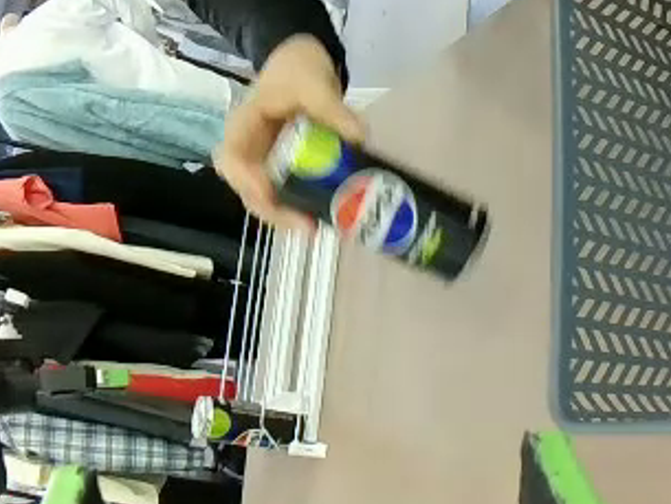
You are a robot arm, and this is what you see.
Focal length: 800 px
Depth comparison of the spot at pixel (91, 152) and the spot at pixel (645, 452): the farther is the spot at pixel (91, 152).
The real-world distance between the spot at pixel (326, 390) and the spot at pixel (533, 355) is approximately 435mm.
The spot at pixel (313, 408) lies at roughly 1064mm from the camera.
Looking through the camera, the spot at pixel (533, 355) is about 662mm away.
